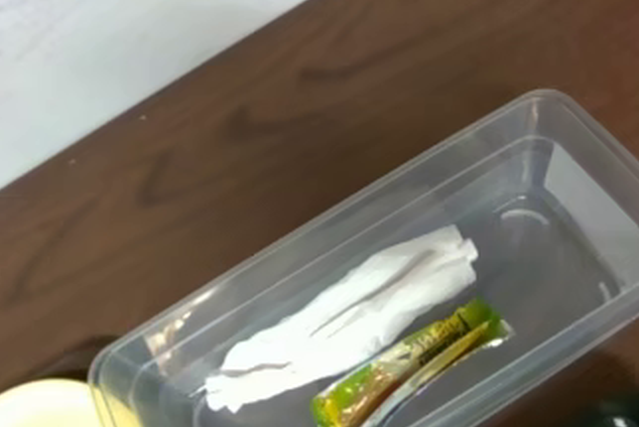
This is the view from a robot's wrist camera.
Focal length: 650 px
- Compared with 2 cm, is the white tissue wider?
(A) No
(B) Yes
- (B)
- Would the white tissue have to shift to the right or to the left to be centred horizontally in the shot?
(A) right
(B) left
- (B)
